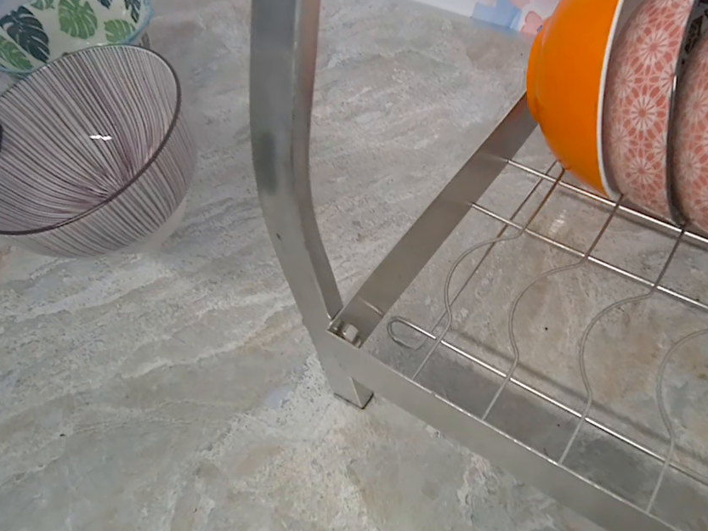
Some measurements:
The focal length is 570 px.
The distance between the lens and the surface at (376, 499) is 0.268 meters.
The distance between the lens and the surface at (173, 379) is 0.341 meters.
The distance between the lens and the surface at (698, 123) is 0.239 meters.
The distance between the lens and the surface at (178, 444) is 0.312 meters.
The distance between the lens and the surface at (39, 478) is 0.317 meters.
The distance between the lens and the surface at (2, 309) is 0.405 meters.
